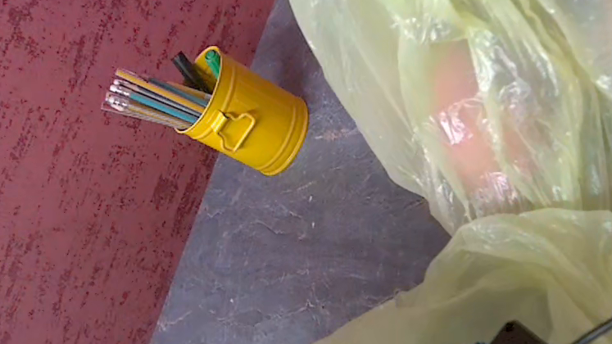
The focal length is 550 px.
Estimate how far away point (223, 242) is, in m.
0.658
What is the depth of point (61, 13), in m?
0.663
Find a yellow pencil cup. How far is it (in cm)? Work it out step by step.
Position in the image: (251, 124)
Edges: (223, 153), (261, 77)
Size in pixels = √((261 − 223)² + (153 − 77)²) = 85 px
True size ≈ 8.3 cm
Distance from the camera = focal length × true size / size in pixels = 550 × 8.3 / 85 = 53.7 cm
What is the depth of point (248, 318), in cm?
56.9
